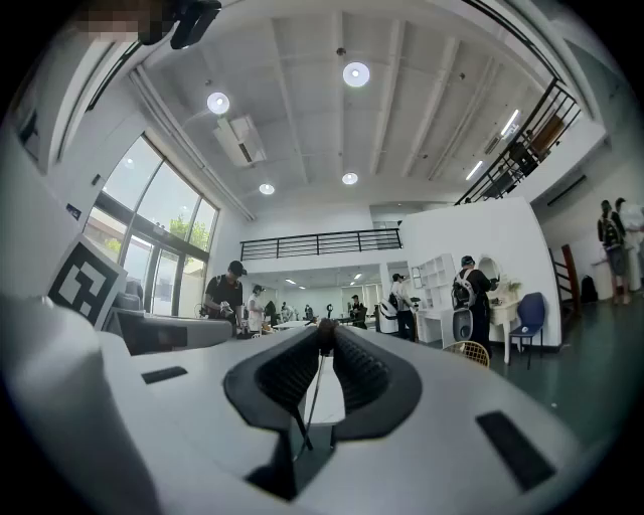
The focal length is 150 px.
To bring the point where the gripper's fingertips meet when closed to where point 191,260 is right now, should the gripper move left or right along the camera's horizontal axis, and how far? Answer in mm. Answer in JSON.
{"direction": "left", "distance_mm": 3995}

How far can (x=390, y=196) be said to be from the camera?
564.0 cm

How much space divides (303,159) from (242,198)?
2.827 metres

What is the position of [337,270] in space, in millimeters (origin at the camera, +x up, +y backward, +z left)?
(-529, -5281, -416)

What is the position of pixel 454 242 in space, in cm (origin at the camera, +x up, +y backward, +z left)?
(24.1, -250.1, -256.2)

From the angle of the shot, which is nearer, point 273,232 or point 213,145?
point 213,145

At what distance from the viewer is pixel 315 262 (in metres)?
5.050

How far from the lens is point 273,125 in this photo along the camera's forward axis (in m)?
3.574

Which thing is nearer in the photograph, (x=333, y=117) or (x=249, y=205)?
(x=333, y=117)

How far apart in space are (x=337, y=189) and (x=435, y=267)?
4.636 m

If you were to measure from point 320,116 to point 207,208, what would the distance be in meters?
4.677

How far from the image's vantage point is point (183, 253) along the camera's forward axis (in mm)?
3349

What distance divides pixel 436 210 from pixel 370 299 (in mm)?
5947

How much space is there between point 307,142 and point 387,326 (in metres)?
6.001

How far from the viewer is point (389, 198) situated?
561.6 centimetres

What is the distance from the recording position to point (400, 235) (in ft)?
15.993

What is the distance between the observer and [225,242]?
472.3 centimetres

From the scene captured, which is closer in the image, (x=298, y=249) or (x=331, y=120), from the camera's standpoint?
(x=331, y=120)

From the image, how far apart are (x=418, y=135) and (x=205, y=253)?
26.472 ft

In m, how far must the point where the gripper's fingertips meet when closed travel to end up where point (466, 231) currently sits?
3.291

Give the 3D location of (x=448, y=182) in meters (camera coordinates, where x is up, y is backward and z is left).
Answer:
(3.380, -5.559, -5.708)

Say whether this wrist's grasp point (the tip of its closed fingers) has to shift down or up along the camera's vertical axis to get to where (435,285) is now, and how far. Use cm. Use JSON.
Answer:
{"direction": "down", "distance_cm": 63.8}

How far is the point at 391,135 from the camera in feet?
13.517

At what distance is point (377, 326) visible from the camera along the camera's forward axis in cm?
380.4

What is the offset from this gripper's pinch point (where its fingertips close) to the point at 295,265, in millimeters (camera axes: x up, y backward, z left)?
(-289, -4979, 1023)
